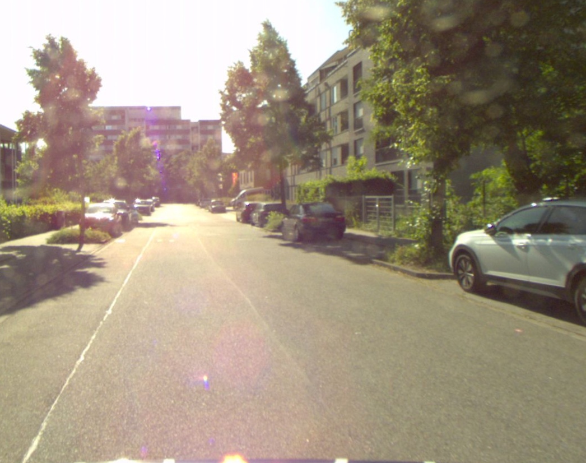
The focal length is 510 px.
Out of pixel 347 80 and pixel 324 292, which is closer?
pixel 324 292

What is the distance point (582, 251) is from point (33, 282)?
30.0 ft

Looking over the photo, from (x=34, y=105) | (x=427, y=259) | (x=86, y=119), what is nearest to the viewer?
(x=427, y=259)

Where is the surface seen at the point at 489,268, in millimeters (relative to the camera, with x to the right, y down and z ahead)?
(2718, 521, 8575)

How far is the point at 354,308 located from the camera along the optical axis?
856 centimetres

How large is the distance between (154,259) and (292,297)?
239 inches

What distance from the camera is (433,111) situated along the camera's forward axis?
31.7 ft

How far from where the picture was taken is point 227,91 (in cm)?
2530

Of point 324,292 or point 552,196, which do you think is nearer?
point 324,292

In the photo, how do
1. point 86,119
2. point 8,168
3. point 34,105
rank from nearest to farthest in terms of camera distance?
point 34,105 → point 86,119 → point 8,168

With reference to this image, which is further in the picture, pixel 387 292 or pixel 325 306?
pixel 387 292

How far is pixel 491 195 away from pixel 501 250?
807cm

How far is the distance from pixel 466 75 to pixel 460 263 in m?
3.63

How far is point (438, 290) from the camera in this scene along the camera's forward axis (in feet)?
34.3

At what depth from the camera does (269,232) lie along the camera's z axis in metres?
25.5

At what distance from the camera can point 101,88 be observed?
18.1m

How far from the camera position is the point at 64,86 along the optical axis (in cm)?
1733

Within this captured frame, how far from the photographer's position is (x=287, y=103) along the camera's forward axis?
75.8 feet

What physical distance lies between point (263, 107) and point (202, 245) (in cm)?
1072

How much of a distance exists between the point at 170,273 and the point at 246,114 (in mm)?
13953

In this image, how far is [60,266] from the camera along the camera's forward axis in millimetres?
12256

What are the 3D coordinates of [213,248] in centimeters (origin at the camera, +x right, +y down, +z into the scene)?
(-296, 59, 1766)

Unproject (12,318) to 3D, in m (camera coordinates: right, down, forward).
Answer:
(-4.17, 1.31, 6.85)
